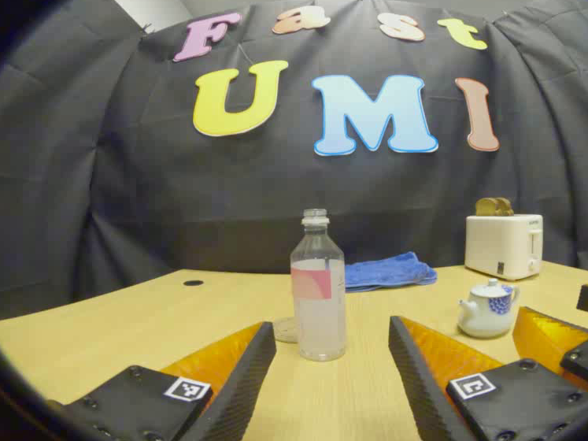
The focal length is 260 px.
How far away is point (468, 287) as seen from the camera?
0.45 meters

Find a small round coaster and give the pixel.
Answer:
[285,330]

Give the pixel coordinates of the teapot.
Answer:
[487, 309]

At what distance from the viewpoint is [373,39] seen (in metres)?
0.70

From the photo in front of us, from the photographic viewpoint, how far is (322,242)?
280 millimetres

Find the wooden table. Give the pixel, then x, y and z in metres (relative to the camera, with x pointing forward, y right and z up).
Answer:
(136, 327), at (0.346, -0.289, -0.216)

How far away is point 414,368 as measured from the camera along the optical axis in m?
0.08

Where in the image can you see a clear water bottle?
[317,289]

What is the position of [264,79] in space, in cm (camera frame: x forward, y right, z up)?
(76.0, -12.3, 56.2)

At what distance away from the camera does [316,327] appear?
26.6cm

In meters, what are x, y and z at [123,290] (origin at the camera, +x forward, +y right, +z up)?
(0.557, -0.484, -0.222)

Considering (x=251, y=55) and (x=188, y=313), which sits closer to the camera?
(x=188, y=313)

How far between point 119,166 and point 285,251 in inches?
30.70

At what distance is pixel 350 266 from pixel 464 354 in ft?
2.01

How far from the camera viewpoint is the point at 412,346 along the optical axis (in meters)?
0.10

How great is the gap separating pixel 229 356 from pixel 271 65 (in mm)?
972

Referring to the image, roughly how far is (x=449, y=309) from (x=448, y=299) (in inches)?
2.16

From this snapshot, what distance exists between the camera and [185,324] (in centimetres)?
38.9

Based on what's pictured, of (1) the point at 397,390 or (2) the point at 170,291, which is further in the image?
(2) the point at 170,291

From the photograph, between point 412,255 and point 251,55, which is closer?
point 412,255

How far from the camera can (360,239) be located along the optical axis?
0.72 metres
